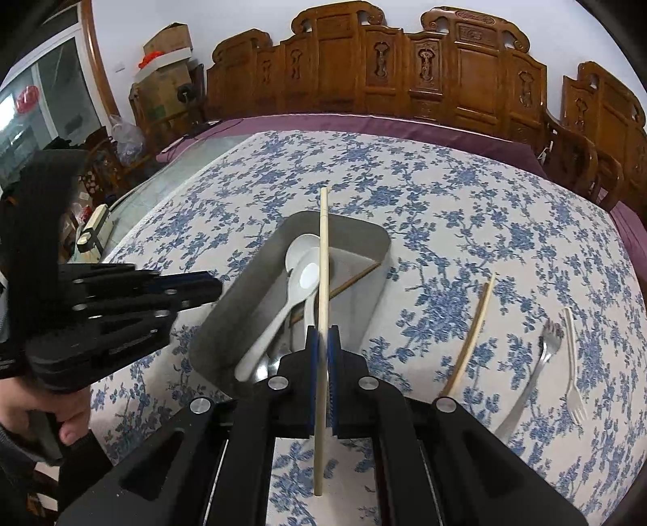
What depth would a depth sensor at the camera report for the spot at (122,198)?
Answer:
545 mm.
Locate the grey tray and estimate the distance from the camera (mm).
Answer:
(227,307), 225 mm
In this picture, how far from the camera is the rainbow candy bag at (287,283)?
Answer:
Not in frame.
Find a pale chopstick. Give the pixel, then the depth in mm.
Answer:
(322,283), 142 mm
